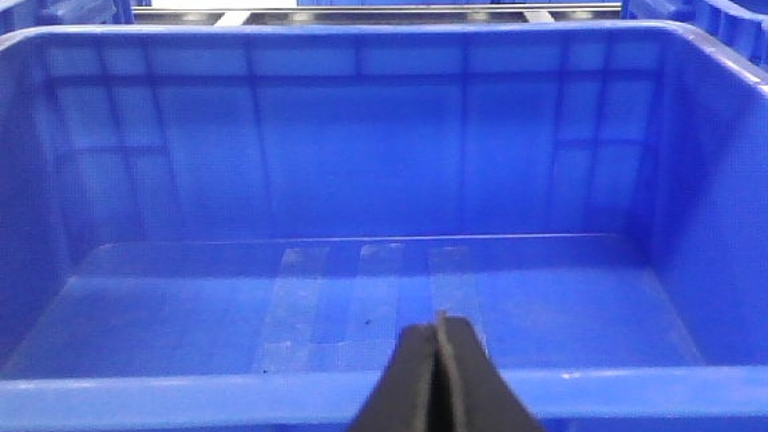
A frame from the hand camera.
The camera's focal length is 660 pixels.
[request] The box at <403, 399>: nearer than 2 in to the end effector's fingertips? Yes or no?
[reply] Yes
